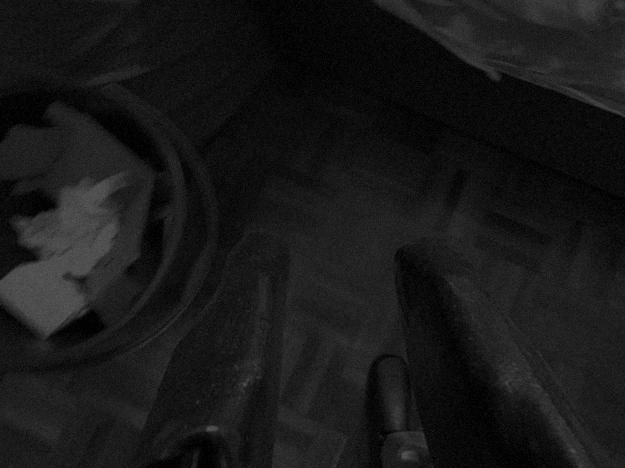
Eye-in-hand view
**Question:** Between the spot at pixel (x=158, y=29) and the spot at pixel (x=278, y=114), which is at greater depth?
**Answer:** the spot at pixel (x=278, y=114)

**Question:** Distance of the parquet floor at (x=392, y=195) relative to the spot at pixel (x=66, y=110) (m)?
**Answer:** around 0.516 m

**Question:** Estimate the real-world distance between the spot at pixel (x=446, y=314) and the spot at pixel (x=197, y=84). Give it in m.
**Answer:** around 0.626 m

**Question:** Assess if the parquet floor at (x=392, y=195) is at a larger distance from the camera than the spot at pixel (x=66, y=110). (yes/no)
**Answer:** yes

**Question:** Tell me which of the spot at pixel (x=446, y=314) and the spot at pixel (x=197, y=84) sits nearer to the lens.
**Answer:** the spot at pixel (x=446, y=314)

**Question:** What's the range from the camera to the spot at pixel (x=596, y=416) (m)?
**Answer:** around 0.652 m

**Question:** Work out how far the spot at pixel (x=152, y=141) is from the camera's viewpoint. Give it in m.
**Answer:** around 0.434 m

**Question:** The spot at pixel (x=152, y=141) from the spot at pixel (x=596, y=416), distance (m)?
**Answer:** around 0.804 m

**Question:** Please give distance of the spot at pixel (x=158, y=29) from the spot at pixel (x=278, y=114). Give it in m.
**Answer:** around 0.303 m

